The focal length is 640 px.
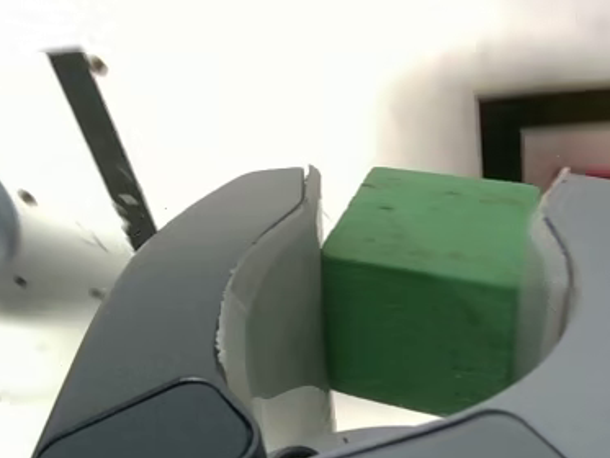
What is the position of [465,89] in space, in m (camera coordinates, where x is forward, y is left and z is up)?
(0.260, -0.066, 0.057)

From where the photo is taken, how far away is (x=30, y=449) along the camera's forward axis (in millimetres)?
520

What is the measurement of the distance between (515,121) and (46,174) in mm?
240

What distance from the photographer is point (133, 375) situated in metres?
0.077

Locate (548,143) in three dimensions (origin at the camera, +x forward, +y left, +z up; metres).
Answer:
(0.265, -0.102, 0.036)

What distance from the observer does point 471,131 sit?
10.64 inches

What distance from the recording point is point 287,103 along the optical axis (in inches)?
11.19

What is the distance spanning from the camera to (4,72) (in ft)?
1.023

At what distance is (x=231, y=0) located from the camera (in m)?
0.263

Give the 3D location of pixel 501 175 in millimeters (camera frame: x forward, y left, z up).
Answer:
(279, -86, 23)

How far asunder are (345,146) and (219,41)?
0.071 metres

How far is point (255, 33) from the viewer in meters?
0.269

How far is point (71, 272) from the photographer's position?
0.383 m

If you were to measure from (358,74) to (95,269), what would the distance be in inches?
7.95

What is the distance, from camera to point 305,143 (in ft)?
0.963

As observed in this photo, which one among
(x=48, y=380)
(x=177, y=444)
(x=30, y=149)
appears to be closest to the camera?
(x=177, y=444)

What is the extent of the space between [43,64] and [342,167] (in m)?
0.150

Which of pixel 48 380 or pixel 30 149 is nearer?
pixel 30 149

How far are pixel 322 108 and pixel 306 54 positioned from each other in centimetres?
2.5

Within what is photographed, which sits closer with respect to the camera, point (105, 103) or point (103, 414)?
point (103, 414)

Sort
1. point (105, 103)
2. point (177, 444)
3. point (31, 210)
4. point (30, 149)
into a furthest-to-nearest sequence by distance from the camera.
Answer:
point (31, 210) > point (30, 149) > point (105, 103) > point (177, 444)

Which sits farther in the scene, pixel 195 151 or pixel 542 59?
pixel 195 151

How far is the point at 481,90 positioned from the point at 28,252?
10.85 inches
